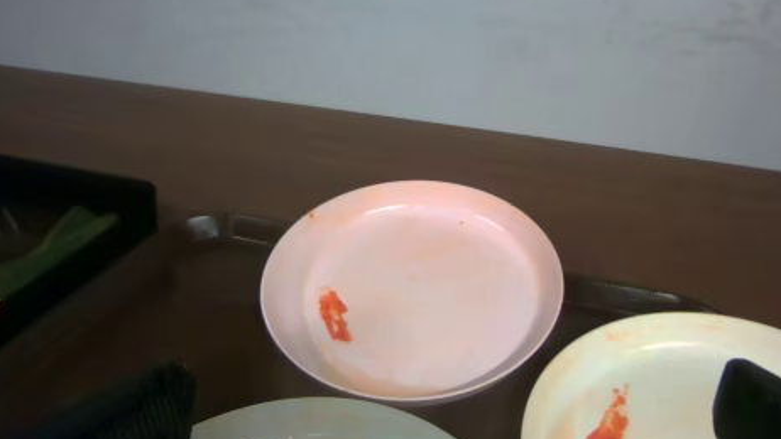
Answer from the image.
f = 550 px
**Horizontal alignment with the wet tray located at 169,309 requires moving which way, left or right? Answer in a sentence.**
Aligning the TCP with the wet tray located at 169,309 requires a shift to the left.

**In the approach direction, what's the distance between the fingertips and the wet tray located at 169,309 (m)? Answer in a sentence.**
Measured along the approach axis, the fingertips are short of the wet tray located at 169,309 by 0.210 metres.

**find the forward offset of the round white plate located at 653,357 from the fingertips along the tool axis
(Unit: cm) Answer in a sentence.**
The axial distance from the jaws to the round white plate located at 653,357 is 16.9 centimetres.

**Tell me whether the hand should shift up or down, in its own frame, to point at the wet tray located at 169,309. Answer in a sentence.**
In the end effector's frame, pointing straight at the wet tray located at 169,309 requires the gripper to move down.

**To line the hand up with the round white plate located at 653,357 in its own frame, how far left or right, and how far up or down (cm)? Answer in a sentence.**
In the gripper frame, pointing the fingers straight at the round white plate located at 653,357 calls for a shift of 11.3 centimetres right and 14.6 centimetres down.

